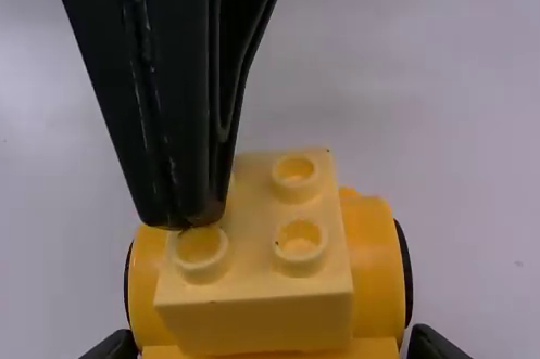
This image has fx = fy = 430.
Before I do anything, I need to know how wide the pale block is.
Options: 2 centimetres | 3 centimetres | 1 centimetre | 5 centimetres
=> 3 centimetres
